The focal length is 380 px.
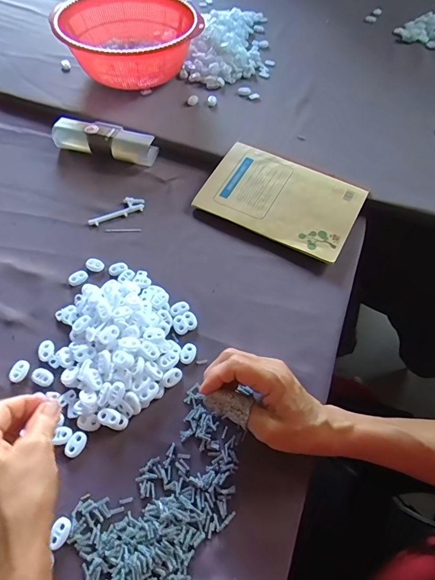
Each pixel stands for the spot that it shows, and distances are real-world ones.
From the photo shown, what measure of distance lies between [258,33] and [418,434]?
2.816 ft

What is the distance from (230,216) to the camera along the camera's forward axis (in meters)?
0.517

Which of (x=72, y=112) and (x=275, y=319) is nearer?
(x=275, y=319)

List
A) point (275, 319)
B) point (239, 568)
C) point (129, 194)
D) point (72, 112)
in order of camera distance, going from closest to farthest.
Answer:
point (239, 568), point (275, 319), point (129, 194), point (72, 112)

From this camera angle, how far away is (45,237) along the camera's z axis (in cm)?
50.2

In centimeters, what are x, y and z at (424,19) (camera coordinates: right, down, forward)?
(51.4, -67.2, 91.8)

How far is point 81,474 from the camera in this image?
34.6 centimetres

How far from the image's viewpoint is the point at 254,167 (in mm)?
554

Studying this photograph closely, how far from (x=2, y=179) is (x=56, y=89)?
22.7 cm

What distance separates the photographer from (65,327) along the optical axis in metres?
0.427

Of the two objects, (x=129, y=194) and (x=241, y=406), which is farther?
(x=129, y=194)

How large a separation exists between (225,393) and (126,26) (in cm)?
74.2

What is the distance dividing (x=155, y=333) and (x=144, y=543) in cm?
18.7

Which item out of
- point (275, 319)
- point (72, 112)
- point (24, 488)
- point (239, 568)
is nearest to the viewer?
point (24, 488)

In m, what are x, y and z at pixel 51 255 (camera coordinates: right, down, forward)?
(-0.212, -0.045, 0.486)

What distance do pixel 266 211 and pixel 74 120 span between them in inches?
13.14

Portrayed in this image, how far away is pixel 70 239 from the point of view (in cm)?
50.1

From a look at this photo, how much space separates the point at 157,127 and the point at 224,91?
0.143 m

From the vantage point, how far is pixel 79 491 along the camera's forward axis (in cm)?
33.9

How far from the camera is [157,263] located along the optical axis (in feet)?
1.564

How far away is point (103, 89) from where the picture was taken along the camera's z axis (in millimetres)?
672

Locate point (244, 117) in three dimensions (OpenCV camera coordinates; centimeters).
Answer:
(5.0, -32.2, 69.8)

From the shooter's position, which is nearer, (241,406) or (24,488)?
(24,488)
